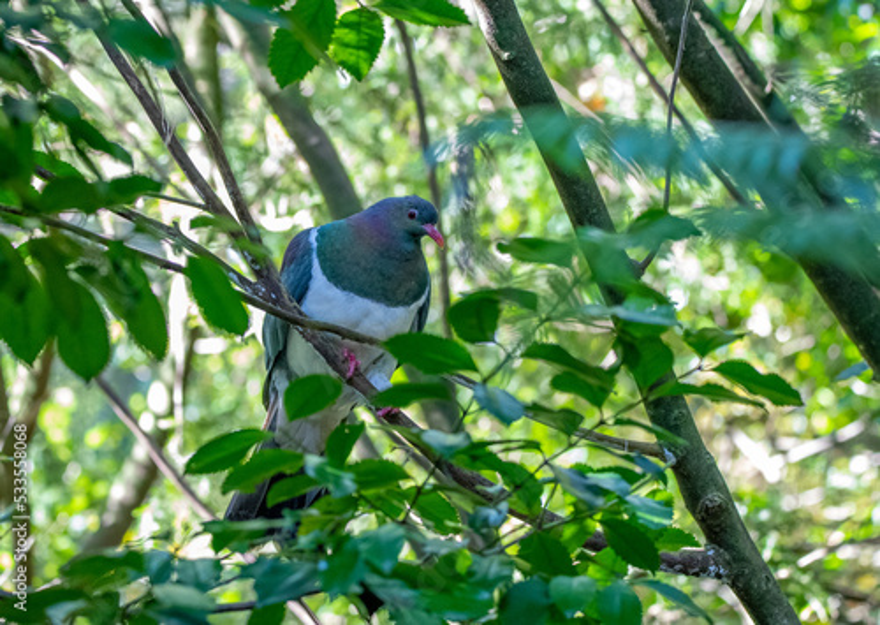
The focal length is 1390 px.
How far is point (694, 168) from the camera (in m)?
0.863
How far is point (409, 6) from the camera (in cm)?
103.7
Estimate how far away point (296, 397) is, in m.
0.954
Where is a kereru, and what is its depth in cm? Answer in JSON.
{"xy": [349, 298], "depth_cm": 161.2}
